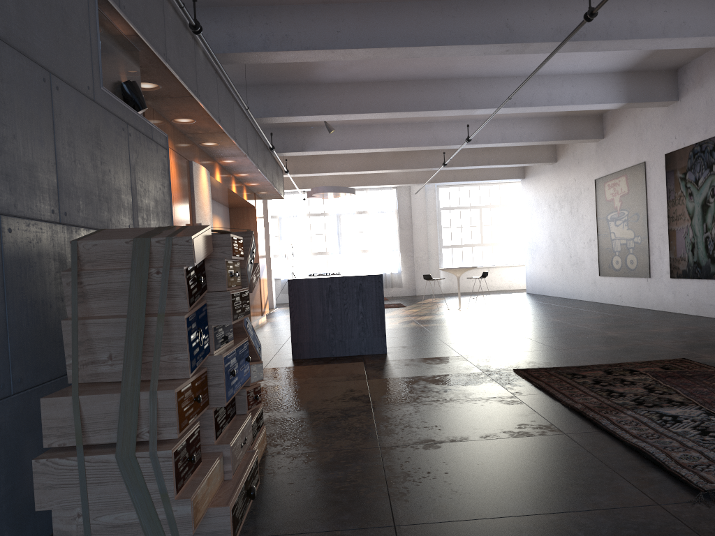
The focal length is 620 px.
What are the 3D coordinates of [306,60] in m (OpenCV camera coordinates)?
(-0.89, -2.54, 7.10)

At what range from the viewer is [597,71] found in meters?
9.84

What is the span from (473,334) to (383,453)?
220 inches

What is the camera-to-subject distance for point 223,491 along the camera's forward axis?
2533 millimetres

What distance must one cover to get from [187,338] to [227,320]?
38 cm

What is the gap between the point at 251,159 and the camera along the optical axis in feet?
29.7

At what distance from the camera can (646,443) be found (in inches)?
129

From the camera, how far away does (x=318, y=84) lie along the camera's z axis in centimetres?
966

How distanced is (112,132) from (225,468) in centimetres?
209

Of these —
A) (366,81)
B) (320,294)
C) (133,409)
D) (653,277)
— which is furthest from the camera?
(653,277)

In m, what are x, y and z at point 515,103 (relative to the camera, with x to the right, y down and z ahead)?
(2.10, -2.84, 9.86)

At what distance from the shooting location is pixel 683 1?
7034 millimetres

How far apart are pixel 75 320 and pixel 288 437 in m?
1.93

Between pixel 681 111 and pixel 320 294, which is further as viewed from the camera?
pixel 681 111

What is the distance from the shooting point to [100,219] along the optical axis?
332 cm

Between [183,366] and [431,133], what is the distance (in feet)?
36.0

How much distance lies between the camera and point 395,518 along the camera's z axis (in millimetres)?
2577

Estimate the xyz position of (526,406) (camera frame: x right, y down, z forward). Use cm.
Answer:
(101, 89, 440)

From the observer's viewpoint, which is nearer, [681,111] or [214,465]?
[214,465]

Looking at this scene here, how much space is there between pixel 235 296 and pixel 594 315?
29.8ft

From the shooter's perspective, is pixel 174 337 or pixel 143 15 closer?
pixel 174 337

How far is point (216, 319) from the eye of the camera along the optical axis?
2761mm

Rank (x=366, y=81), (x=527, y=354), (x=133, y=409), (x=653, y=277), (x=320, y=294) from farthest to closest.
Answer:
(x=653, y=277) > (x=366, y=81) > (x=320, y=294) > (x=527, y=354) > (x=133, y=409)
